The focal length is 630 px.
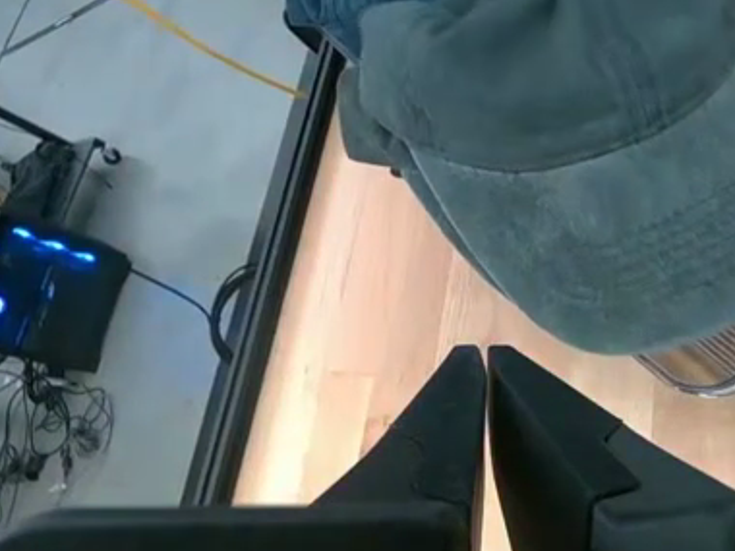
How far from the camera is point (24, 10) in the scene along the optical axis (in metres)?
4.59

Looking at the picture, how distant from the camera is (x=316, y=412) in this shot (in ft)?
1.51

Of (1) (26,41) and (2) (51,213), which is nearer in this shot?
(2) (51,213)

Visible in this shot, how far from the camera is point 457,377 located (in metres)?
0.09

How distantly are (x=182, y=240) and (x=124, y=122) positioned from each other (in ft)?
3.26

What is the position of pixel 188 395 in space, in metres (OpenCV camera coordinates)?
(-0.554, 0.373, 2.009)

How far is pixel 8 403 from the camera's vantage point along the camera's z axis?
2.74 m

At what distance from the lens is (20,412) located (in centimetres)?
264.7

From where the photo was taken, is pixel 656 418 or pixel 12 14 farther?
pixel 12 14

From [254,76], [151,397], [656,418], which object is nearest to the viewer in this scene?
[656,418]

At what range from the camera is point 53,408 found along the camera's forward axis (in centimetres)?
249.3

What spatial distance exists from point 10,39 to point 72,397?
331.0cm

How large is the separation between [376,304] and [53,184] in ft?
8.85

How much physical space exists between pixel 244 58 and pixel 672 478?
8.813ft

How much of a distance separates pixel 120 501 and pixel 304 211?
180.7cm

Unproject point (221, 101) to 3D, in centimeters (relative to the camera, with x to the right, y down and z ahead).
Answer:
(-57.9, -69.6, 252.7)

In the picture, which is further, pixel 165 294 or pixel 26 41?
pixel 26 41

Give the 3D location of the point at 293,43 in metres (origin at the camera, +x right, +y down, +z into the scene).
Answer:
(-0.278, -0.875, 2.358)

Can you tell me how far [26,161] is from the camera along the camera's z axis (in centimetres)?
285.0

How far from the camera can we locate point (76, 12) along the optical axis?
3.98 m

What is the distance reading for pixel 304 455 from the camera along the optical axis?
0.46 m

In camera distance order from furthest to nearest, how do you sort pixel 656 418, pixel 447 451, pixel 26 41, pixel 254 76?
pixel 26 41 → pixel 254 76 → pixel 656 418 → pixel 447 451

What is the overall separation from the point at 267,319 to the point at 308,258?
6.1 centimetres
